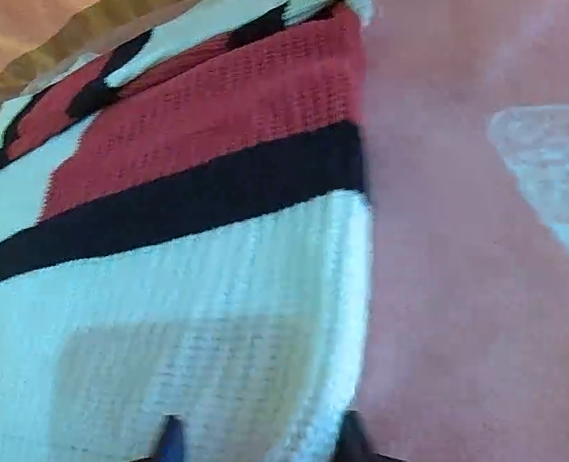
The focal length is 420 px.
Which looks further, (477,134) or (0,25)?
(0,25)

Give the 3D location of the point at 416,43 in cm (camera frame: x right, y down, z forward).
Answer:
(8.5, -12.4, 24.8)

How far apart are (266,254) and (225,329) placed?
3.1 cm

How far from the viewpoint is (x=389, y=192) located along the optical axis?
17.5cm

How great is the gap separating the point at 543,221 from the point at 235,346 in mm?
124

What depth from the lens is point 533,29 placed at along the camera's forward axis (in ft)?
0.73

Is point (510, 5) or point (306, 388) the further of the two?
point (510, 5)

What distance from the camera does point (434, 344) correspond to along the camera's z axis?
0.13 meters

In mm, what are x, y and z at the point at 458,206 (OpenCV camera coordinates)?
(68, -12, 160)

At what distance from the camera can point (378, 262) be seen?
0.15 metres

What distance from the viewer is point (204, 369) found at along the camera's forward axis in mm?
135

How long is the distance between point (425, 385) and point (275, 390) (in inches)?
1.86

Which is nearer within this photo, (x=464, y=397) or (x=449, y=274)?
(x=464, y=397)

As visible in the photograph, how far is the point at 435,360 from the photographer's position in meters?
0.12

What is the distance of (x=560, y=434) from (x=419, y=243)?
0.09 m

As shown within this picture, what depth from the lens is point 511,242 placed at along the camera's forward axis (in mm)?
141

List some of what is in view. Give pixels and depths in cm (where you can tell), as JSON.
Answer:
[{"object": "sweater", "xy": [148, 300]}, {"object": "pink blanket", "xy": [497, 272], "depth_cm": 13.7}]

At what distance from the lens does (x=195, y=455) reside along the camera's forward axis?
0.12 m
